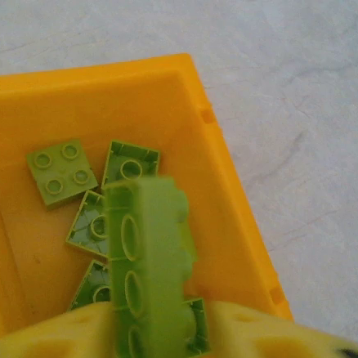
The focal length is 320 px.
Gripper-to-orange container @ [66, 77] alignment offset, please. In cm, please. 4 cm left, then 6 cm up
Going by the picture from the wrist, should the gripper shift up or shift down to point at the long lime green lego @ [148, 270]? up
find the forward offset of the orange container @ [66, 77] from the fingertips along the gripper's pointing direction
In cm, please. around 8 cm
Distance of the long lime green lego @ [148, 270] from the lens? In cm, please. around 7 cm
